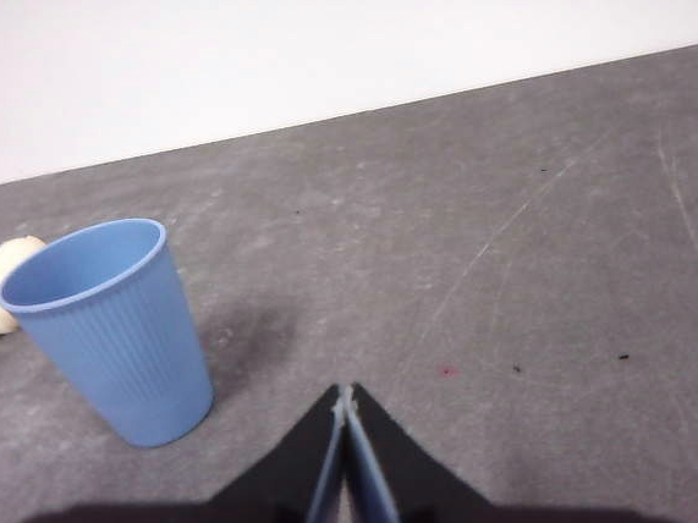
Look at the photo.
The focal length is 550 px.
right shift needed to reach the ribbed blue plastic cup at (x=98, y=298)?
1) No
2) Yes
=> 1
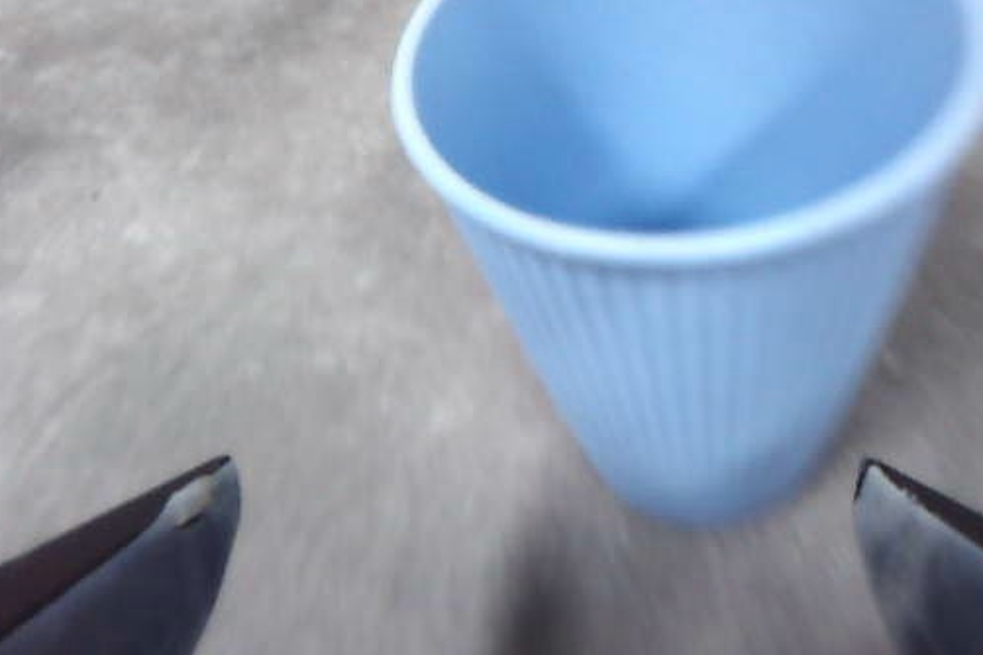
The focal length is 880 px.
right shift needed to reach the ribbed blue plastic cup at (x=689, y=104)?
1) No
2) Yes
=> 2
